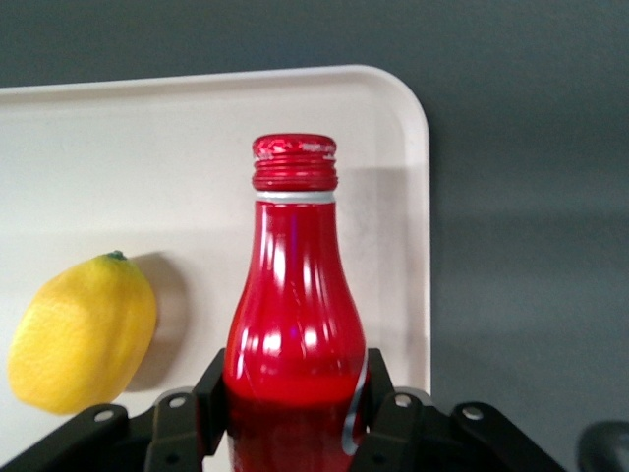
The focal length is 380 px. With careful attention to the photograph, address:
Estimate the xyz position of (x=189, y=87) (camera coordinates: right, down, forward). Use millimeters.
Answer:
(-65, -75, 189)

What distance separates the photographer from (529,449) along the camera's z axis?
85 mm

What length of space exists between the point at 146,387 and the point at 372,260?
0.14m

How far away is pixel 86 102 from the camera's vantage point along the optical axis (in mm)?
197

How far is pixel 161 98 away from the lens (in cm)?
19.4

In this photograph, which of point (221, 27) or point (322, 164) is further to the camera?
point (221, 27)

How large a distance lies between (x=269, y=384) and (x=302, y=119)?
0.13 metres

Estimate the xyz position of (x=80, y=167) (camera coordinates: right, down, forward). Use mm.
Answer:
(-128, -37, 201)

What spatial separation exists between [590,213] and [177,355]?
0.746ft

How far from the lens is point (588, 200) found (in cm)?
18.6

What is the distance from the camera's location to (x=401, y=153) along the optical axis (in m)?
0.19

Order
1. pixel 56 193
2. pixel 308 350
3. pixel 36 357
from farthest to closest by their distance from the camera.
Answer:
pixel 56 193 > pixel 36 357 > pixel 308 350

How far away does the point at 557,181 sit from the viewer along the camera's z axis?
0.19 metres

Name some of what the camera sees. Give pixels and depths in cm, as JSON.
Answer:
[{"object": "tray", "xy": [403, 148], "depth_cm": 18.9}, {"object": "lemon", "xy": [83, 333], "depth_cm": 15.7}]

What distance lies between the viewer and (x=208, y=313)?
0.668ft

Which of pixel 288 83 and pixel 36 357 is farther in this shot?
pixel 288 83

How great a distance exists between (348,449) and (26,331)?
0.14 meters

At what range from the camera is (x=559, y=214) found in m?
0.19
